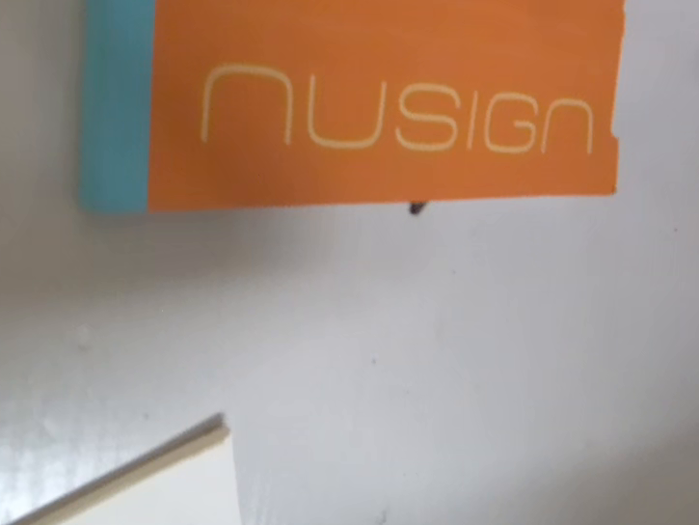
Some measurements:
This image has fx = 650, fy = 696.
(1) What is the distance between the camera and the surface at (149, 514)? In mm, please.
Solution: 121 millimeters, roughly.
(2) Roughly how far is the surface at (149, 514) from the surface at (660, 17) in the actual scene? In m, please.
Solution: ~0.193 meters
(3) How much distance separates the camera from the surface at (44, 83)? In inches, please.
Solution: Looks like 3.5 inches.
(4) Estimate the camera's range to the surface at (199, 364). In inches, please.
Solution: Somewhere near 4.8 inches.
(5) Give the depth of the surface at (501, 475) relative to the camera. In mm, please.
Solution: Roughly 205 millimeters from the viewpoint.
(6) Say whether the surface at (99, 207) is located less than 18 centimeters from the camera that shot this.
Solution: yes
